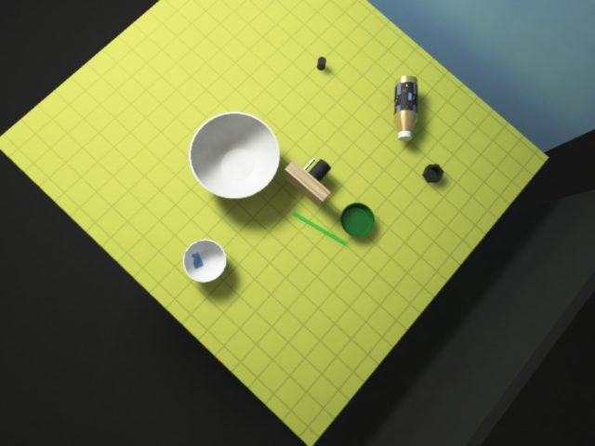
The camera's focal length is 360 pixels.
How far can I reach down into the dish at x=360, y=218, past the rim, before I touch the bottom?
1.6 centimeters
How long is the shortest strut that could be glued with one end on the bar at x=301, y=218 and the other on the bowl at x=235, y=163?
8.9 centimeters
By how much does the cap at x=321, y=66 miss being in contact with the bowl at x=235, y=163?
21.7 centimeters
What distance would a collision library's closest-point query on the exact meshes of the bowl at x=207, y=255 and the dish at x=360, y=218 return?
25.8 centimeters
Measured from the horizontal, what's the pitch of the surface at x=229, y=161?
0°
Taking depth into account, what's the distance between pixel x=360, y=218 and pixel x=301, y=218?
13.3 centimeters
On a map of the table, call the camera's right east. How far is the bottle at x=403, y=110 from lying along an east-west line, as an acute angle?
86°
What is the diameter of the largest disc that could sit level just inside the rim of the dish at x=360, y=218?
7.4 centimeters
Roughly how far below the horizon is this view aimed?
81°
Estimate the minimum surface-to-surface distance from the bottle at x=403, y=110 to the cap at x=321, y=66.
16.9 centimeters
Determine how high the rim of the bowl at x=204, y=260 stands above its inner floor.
4.1 centimeters
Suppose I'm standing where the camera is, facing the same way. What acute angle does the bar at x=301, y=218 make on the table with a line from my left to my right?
30°
